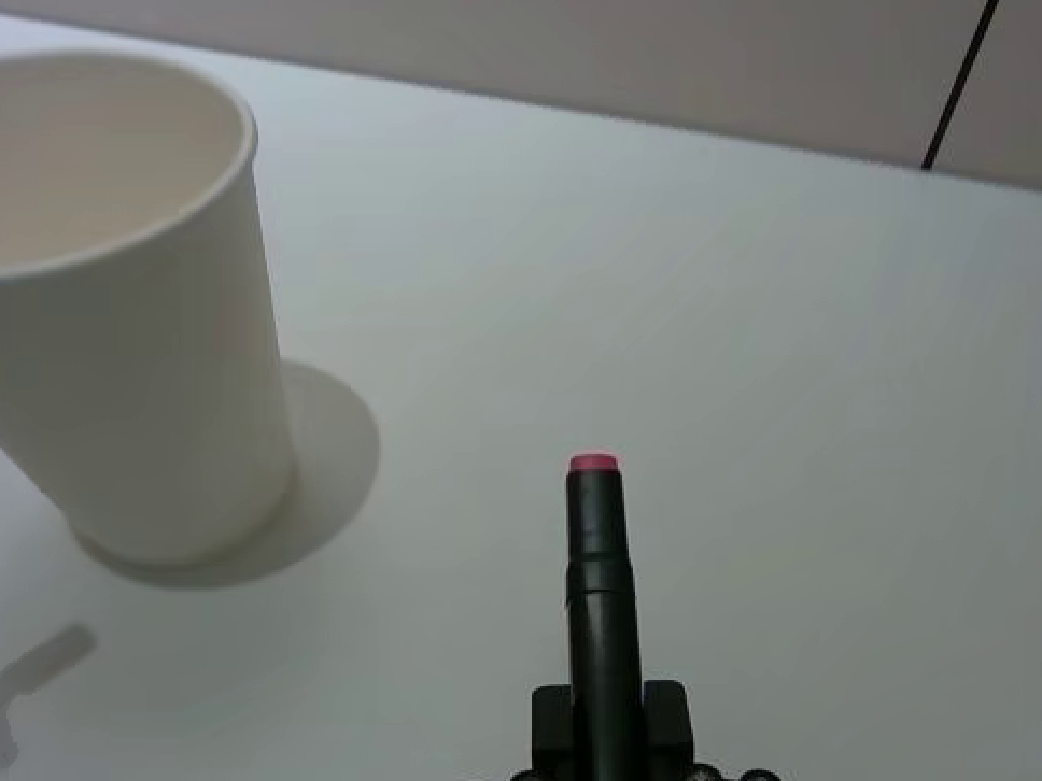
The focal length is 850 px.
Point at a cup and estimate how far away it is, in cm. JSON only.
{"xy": [87, 291], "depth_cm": 15.5}
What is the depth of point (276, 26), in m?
0.415
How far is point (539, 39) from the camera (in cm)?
39.2
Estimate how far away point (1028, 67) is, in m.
0.354
